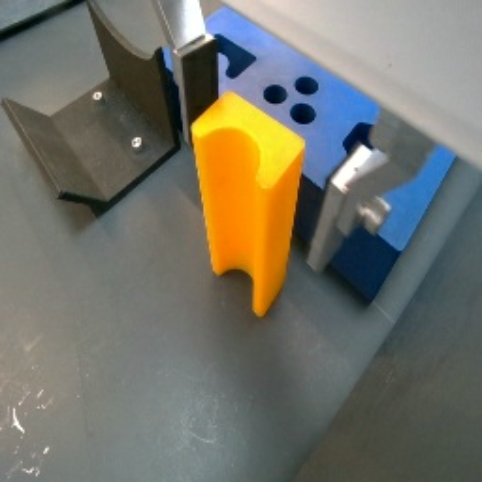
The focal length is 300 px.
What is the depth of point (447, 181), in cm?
24.9
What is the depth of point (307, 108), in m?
0.223
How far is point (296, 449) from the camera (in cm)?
16.8
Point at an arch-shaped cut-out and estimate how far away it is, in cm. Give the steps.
Location: (249, 162)
Opposite edges: (202, 197), (292, 211)
Size in pixels = sqrt((292 - 202)^2 + (211 - 197)^2) = 91 px
Actual size ≈ 4.9 cm
Distance from the camera = focal length * actual size / size in pixels = 300 * 4.9 / 91 = 16.2 cm
